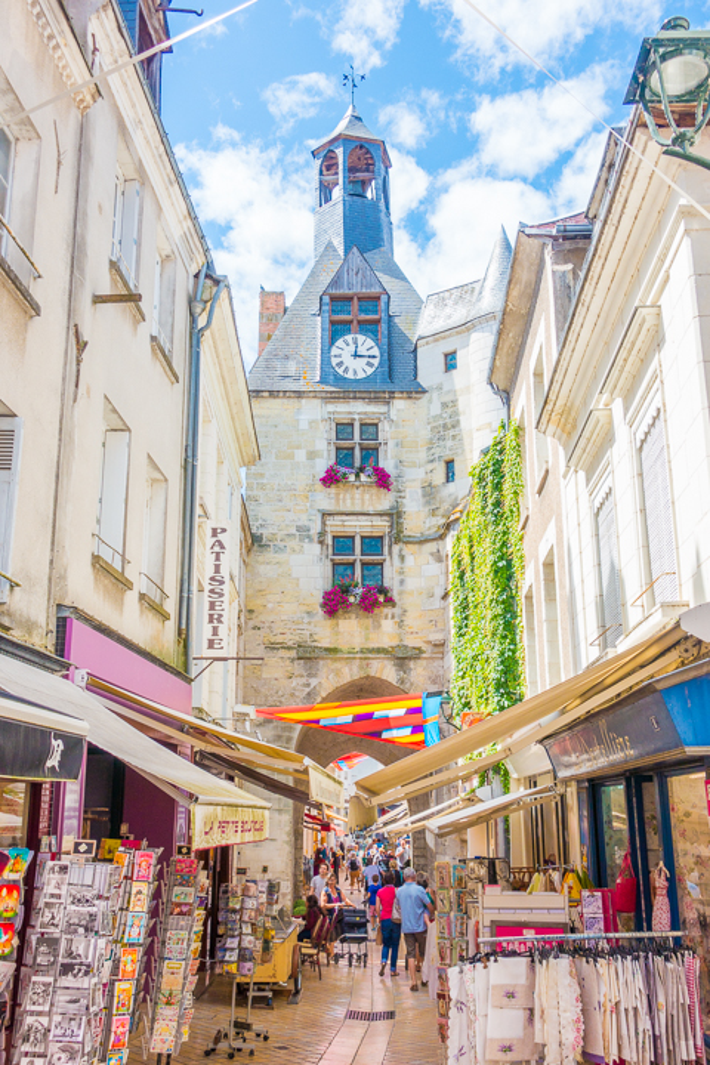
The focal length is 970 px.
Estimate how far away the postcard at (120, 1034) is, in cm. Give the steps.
Edge pixels: (121, 1015), (117, 1049)
True size ≈ 17.1 cm
Apparent size = sqrt((121 - 117)^2 + (1049 - 1015)^2) = 34 px
Distance = focal length * true size / apparent size = 970 * 17.1 / 34 = 487.9 cm
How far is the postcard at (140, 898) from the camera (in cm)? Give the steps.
Edge pixels: (141, 880), (137, 912)
True size ≈ 16.9 cm
Apparent size = sqrt((141 - 137)^2 + (912 - 880)^2) = 32 px
Distance = focal length * true size / apparent size = 970 * 16.9 / 32 = 512.3 cm
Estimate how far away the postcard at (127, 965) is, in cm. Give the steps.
Edge pixels: (130, 946), (127, 979)
True size ≈ 16.7 cm
Apparent size = sqrt((130 - 127)^2 + (979 - 946)^2) = 33 px
Distance = focal length * true size / apparent size = 970 * 16.7 / 33 = 490.9 cm
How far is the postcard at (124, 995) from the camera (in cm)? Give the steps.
Edge pixels: (124, 980), (122, 1014)
True size ≈ 17.2 cm
Apparent size = sqrt((124 - 122)^2 + (1014 - 980)^2) = 34 px
Distance = focal length * true size / apparent size = 970 * 17.2 / 34 = 490.7 cm
